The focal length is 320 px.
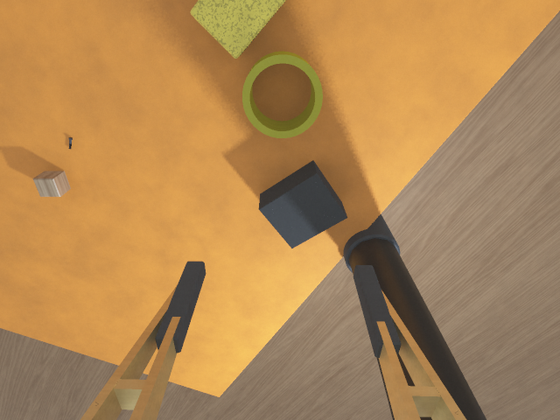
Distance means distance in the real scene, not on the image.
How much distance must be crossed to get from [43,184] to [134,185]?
11.6 centimetres

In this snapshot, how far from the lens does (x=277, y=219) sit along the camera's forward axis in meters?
0.457

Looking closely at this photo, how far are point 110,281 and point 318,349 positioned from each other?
4.294ft

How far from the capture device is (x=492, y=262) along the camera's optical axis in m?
1.367

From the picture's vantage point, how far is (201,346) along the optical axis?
666mm

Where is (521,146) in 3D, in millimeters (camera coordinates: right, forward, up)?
(828, 1109, 218)

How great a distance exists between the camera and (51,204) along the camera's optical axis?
49.5 centimetres

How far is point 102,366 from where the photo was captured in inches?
66.32

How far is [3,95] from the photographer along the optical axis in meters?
0.415

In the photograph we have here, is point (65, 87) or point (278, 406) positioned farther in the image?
point (278, 406)

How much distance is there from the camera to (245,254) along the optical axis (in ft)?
1.797

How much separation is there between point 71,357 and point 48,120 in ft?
5.494

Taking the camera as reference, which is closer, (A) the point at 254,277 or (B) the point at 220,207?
(B) the point at 220,207

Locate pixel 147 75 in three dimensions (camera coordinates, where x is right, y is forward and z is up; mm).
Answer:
(-166, 405, 169)

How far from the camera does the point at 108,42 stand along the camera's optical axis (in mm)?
386

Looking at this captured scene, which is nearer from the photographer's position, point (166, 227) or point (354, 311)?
point (166, 227)

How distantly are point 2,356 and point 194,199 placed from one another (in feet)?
6.146
